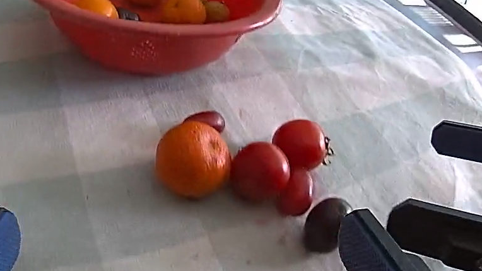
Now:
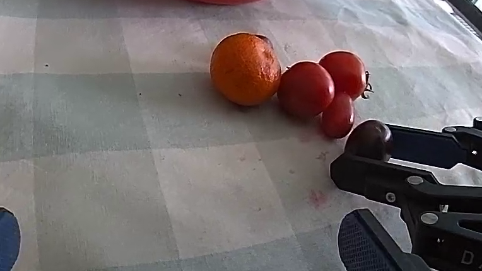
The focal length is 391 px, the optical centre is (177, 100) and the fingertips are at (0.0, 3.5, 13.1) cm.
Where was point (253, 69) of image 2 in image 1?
[198, 165]
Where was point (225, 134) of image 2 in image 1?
[176, 231]
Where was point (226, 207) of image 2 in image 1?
out of view
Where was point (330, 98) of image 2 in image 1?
[285, 177]
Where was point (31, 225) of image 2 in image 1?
out of view
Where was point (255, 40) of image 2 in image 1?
[201, 130]
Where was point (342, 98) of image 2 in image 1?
[299, 174]
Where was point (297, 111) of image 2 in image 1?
[251, 195]
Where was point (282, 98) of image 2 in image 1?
[235, 182]
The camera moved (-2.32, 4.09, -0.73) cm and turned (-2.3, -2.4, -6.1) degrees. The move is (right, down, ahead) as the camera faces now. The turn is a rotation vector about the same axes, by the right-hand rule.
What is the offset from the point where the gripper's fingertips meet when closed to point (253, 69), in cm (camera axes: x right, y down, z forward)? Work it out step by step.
Same point in image 1: (198, 165)
Lens distortion: small
Without the rotation = (198, 165) rotated by (2.3, 2.4, 6.1) degrees = (208, 152)
Disparity in y = 152 - 69 = 83 px
Pixels from centre = 152 - 100 = 52 px
Depth = (focal length × move down - pixels from centre × move ahead) / disparity = (391 × 4.09 - 52 × (-0.73)) / 83 = (1599.19 - (-37.96)) / 83 = 1637.15 / 83 = 19.7 cm
Right of the camera = (x - centre x) × depth / focal length = (253 - 177) × 19.7 / 391 = 3.8 cm
Down from the camera = (y - centre y) × depth / focal length = (69 - 100) × 19.7 / 391 = -1.6 cm
Offset = (right, down, depth) - fingertips = (3.8, -1.6, 19.7) - (0.0, 3.5, 13.1) = (3.8, -5.1, 6.6) cm
Between the fingers? no
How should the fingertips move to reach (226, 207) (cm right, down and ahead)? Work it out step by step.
Same point in image 1: out of view, so can't triangulate
Depth ≈ 16.6 cm
Right of the camera ≈ 2.2 cm
Down from the camera ≈ 4.7 cm
Offset = (right, down, depth) - fingertips = (2.2, 4.7, 16.6) - (0.0, 3.5, 13.1) = (2.2, 1.2, 3.5) cm
Between the fingers? no
